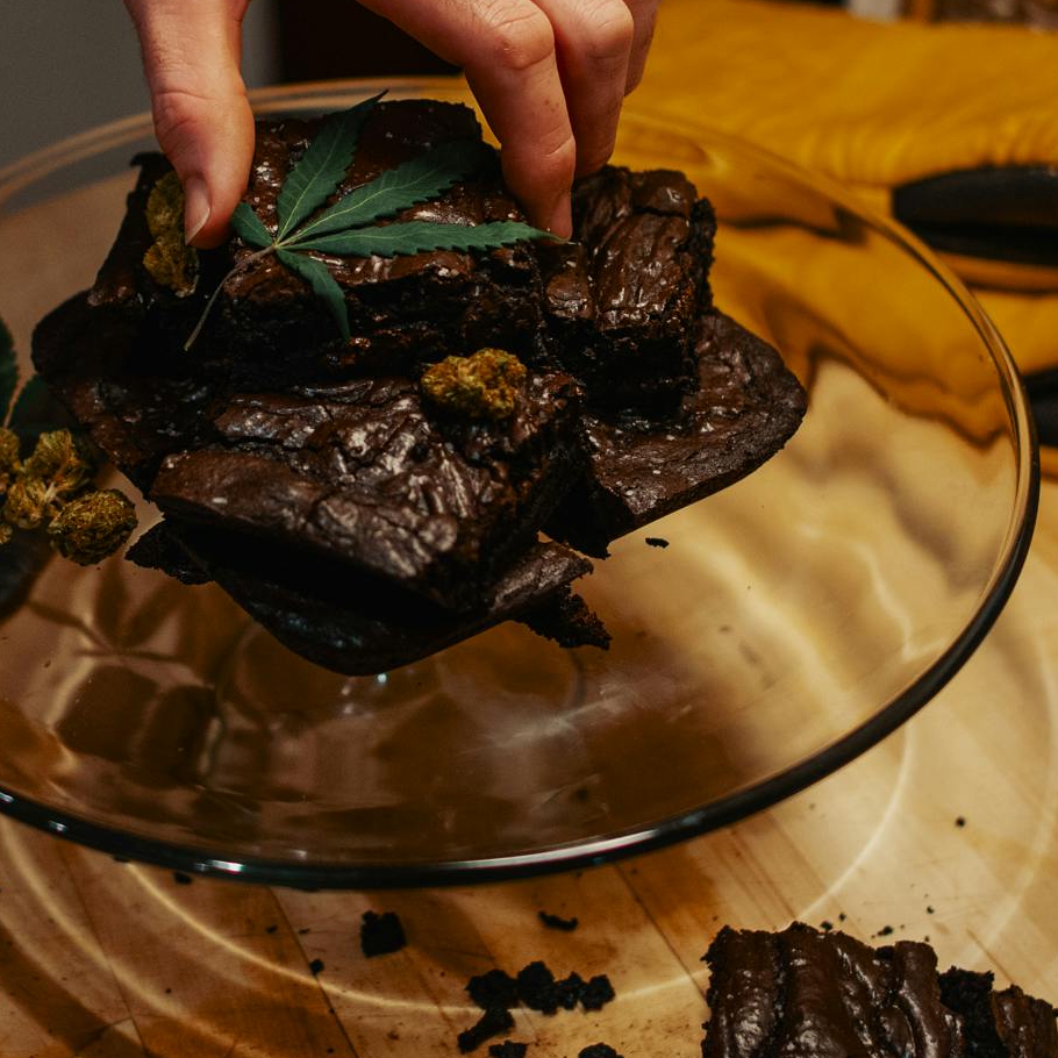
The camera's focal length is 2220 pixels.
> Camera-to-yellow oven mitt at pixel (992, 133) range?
roughly 64cm
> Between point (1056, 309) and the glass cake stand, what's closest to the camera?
the glass cake stand
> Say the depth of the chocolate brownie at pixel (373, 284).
roughly 48cm
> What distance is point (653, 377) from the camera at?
roughly 50cm
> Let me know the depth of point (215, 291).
roughly 48cm
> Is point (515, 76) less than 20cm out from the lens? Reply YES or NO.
NO
